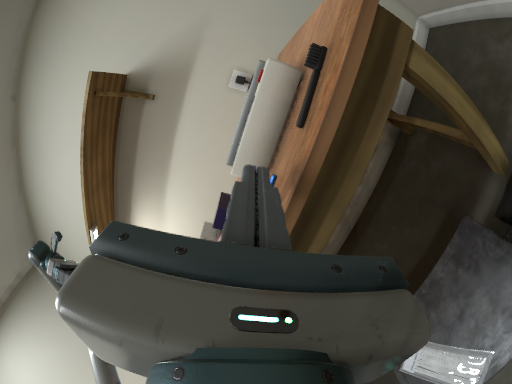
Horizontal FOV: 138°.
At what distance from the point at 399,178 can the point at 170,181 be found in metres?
1.167

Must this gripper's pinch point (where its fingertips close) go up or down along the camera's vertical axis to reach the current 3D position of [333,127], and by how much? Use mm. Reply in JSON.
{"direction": "up", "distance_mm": 47}

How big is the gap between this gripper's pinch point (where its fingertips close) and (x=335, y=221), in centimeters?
18.3

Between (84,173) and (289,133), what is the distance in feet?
2.892

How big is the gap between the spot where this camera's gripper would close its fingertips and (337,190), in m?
0.152

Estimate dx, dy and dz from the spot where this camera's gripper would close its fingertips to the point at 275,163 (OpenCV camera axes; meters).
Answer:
(0.031, -0.029, 0.114)

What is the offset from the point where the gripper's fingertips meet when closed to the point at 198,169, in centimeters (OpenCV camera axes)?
(-28.0, -9.5, 79.8)

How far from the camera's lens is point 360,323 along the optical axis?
5.0 centimetres

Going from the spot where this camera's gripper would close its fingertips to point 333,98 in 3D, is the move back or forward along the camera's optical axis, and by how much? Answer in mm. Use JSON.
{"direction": "back", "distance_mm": 34}

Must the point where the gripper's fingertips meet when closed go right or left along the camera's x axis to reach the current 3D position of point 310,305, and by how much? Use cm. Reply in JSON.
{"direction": "right", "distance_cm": 1.8}

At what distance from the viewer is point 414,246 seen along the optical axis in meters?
0.705

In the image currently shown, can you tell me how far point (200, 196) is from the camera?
1068mm

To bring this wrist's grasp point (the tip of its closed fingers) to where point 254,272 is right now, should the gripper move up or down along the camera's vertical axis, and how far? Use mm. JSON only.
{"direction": "down", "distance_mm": 41}

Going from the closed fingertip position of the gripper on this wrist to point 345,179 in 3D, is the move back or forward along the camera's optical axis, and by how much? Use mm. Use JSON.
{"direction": "forward", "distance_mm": 83}

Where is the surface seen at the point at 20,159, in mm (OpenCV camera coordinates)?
(-1780, -246, 865)

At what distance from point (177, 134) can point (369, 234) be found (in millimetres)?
1111

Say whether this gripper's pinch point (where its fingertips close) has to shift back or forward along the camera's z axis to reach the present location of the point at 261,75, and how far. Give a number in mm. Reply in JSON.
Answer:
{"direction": "forward", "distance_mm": 85}

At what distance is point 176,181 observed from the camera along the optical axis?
3.366 ft

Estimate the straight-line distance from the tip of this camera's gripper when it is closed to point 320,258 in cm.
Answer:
13.8

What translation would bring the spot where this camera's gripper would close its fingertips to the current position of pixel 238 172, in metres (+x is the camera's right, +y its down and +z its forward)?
(-0.027, -0.017, 0.135)
